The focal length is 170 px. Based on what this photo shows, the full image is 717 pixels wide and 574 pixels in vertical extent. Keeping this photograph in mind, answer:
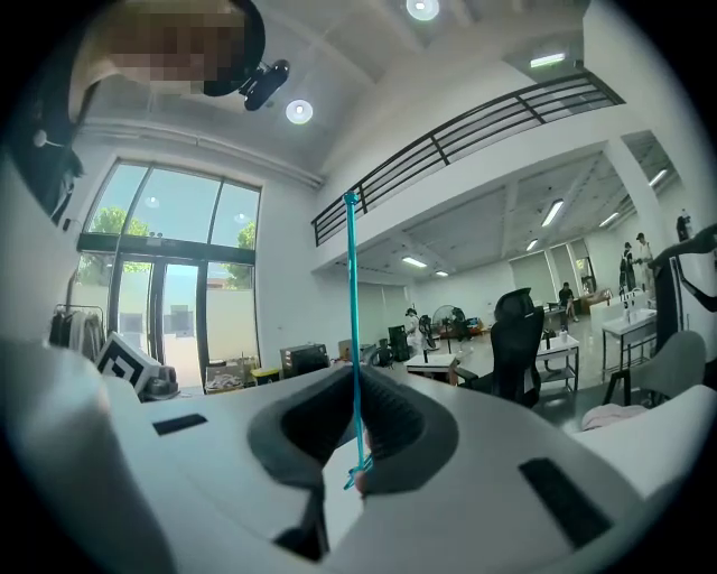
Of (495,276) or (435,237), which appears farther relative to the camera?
(495,276)

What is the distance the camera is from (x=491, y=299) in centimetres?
466.8

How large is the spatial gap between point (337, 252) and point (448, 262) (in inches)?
142.92

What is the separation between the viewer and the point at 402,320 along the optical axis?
5.820 meters

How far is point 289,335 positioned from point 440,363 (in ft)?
8.408

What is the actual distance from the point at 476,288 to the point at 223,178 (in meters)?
7.652

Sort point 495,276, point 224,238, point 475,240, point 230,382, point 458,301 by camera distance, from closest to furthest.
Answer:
point 230,382 → point 224,238 → point 475,240 → point 495,276 → point 458,301

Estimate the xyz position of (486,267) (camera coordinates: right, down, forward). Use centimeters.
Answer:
(424.5, -57.3, 479.8)

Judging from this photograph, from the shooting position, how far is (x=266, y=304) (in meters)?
2.802

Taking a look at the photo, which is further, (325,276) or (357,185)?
(325,276)

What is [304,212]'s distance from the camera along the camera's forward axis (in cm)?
379.6

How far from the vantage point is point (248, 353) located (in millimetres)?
2594

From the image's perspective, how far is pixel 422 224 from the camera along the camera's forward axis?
8.861 ft

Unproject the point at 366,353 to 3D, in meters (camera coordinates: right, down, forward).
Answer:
(0.176, 1.476, 3.450)

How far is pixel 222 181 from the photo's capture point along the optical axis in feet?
8.767

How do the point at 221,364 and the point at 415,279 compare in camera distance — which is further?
the point at 415,279

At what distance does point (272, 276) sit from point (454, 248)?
4.155m

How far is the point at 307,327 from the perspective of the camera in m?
3.255

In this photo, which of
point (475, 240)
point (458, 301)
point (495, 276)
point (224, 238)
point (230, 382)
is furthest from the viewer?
point (458, 301)

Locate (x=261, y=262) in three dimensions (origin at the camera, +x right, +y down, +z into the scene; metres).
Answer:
(-1.818, -0.408, 2.896)

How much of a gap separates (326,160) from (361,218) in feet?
7.502

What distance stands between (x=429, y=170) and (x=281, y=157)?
347.2 centimetres

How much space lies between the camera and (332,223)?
11.565ft
